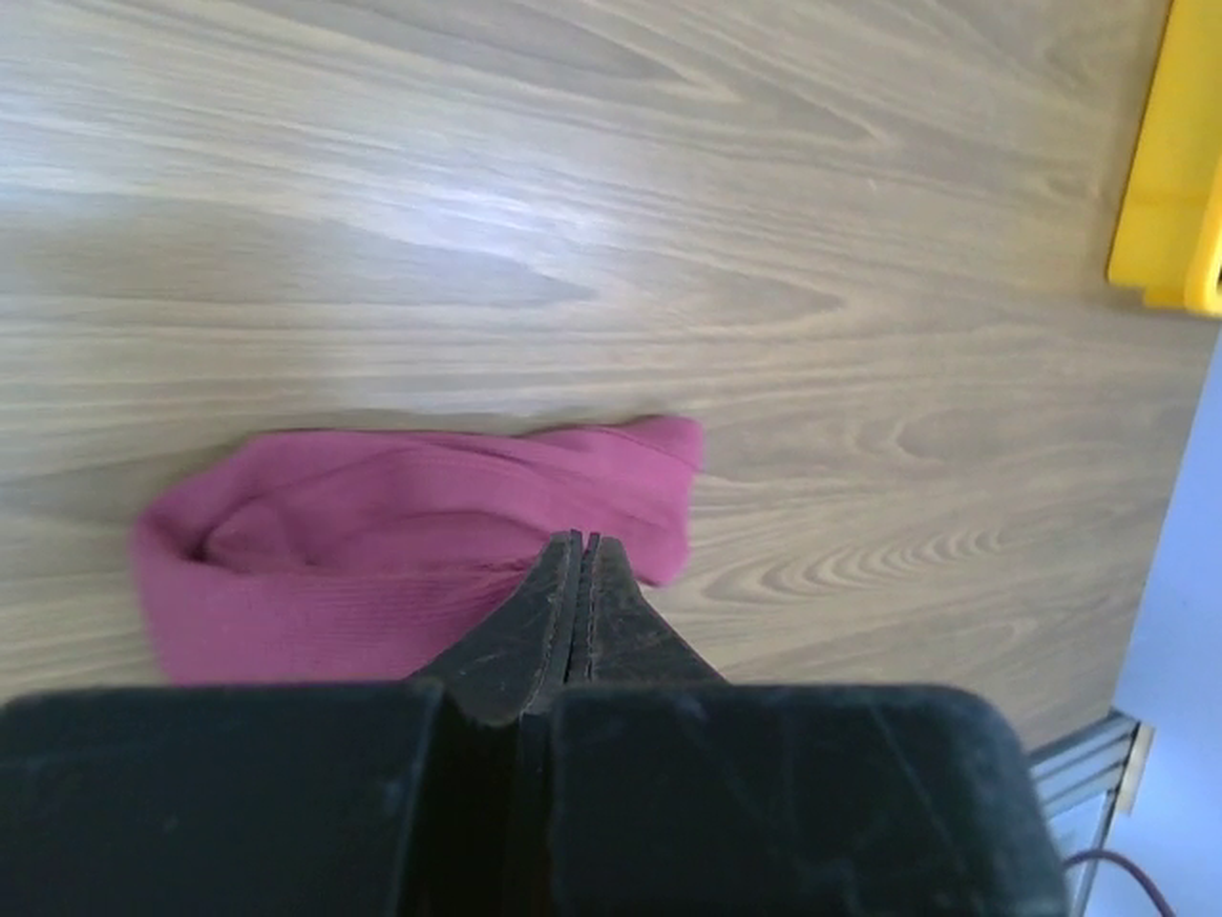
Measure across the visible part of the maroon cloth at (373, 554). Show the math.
Physical size ~ 19.7 cm
Edge pixels: (134, 564), (686, 541)
Size in pixels = sqrt((686 - 134)**2 + (564 - 541)**2) = 552 px
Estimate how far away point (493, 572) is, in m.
0.25
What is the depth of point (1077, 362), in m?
0.47
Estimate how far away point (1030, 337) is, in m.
0.44
